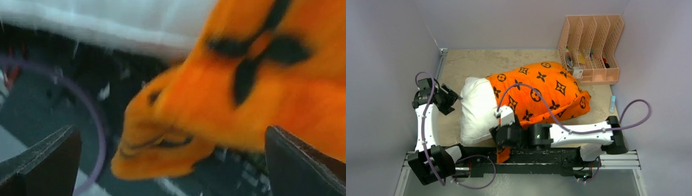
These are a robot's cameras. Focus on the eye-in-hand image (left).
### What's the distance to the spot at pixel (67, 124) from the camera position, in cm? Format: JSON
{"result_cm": 36.7}

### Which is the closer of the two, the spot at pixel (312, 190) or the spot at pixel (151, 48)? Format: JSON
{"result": "spot at pixel (312, 190)"}

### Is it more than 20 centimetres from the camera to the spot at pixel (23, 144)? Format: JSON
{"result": true}

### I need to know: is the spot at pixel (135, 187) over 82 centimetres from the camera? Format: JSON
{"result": false}

